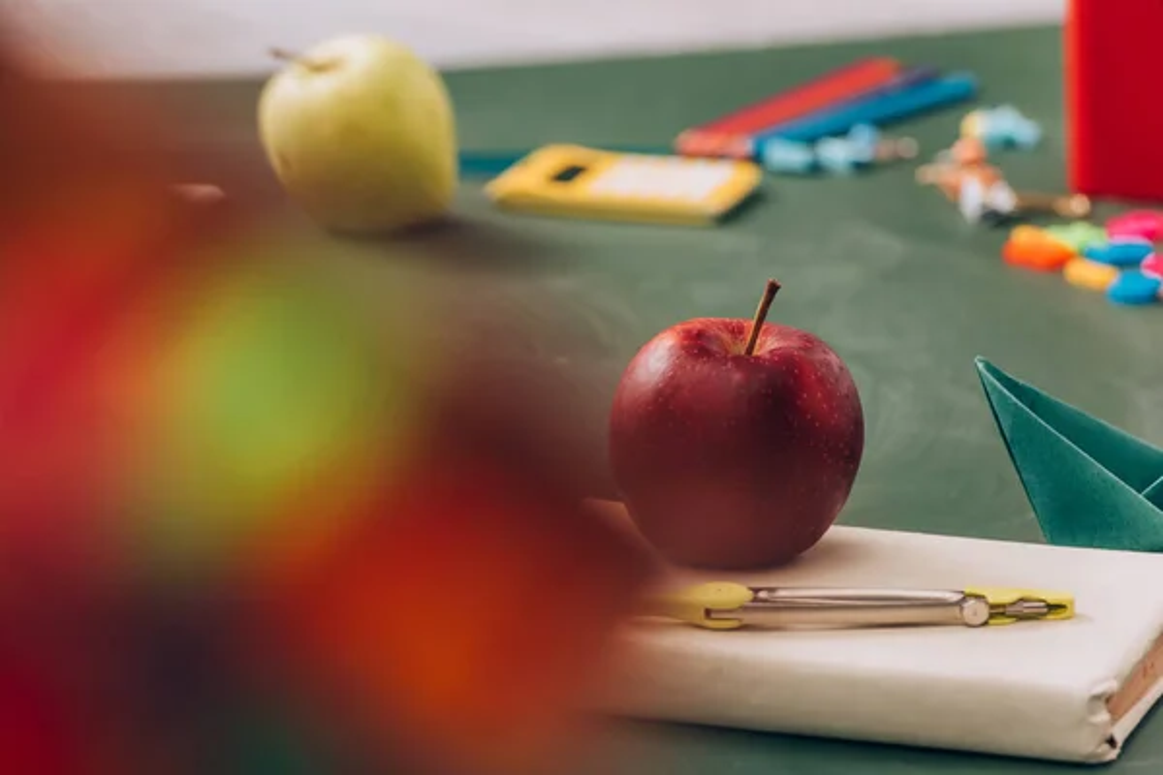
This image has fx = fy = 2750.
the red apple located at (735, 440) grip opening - 72 millimetres
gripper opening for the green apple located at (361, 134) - 77 millimetres
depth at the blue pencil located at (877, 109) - 1219 millimetres
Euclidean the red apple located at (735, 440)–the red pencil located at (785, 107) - 482 millimetres
